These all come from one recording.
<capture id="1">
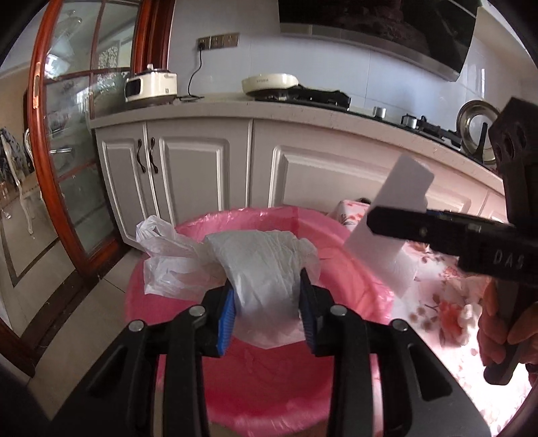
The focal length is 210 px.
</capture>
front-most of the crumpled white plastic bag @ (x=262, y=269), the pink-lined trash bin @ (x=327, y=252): The crumpled white plastic bag.
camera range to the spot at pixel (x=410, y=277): 0.121 meters.
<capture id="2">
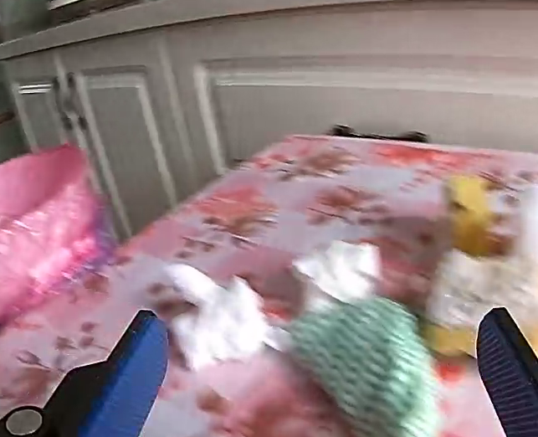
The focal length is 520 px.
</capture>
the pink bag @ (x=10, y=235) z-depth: 0.396 meters.
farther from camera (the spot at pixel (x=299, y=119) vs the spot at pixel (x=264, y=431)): The spot at pixel (x=299, y=119).
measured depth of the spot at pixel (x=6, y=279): 0.401 meters.
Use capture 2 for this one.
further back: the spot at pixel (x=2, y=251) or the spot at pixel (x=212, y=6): The spot at pixel (x=212, y=6).
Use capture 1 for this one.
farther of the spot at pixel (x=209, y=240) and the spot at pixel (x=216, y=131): The spot at pixel (x=216, y=131).
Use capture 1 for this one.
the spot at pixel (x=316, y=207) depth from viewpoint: 0.559 meters.
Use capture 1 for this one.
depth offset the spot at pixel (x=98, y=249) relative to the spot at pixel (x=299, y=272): 0.788 meters.
